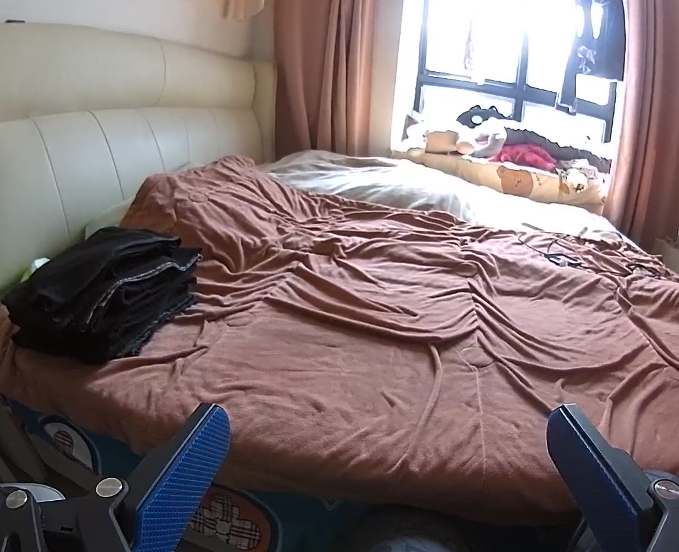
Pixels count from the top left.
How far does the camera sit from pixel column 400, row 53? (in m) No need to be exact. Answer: 1.75 m
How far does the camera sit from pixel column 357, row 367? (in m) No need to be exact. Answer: 0.55 m
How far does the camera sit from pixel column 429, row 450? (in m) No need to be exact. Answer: 0.39 m
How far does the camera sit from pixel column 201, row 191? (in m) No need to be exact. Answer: 0.94 m
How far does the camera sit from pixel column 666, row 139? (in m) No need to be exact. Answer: 1.31 m
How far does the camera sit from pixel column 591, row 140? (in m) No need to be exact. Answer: 2.16 m
